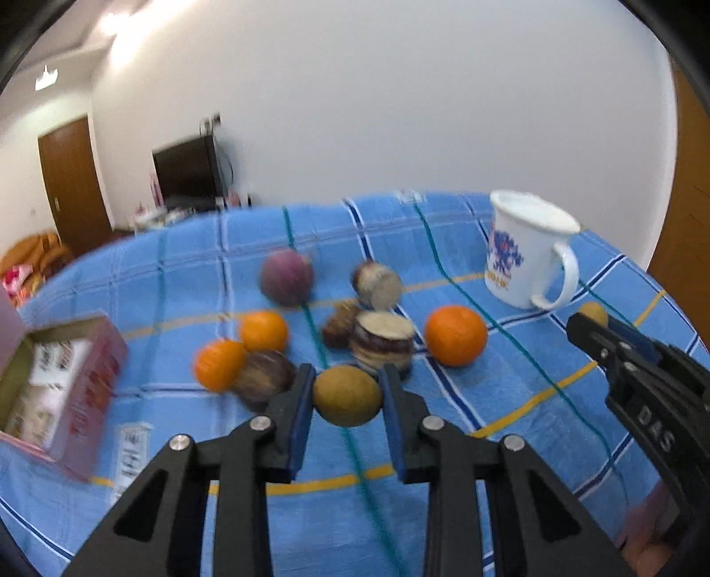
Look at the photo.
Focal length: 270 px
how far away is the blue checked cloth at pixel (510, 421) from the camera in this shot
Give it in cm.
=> 14.4
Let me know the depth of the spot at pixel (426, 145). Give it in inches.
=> 37.9
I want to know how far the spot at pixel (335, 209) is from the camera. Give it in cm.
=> 30.0
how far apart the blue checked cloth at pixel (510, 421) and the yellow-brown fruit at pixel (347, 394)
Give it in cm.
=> 12.4
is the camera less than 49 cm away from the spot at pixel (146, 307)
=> Yes
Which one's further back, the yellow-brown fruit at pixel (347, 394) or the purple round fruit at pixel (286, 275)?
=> purple round fruit
